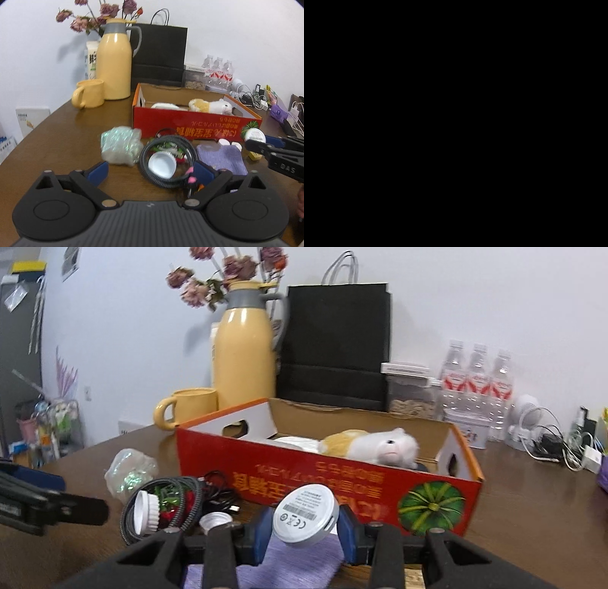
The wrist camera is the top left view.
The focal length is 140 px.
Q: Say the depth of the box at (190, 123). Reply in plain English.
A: The box at (190, 123) sits about 28.1 centimeters away.
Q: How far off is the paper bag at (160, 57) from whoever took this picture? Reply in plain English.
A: About 58.1 centimeters.
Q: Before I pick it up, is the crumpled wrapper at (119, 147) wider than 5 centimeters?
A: yes
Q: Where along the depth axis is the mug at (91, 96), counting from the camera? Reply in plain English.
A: I'd say 41.5 centimeters.
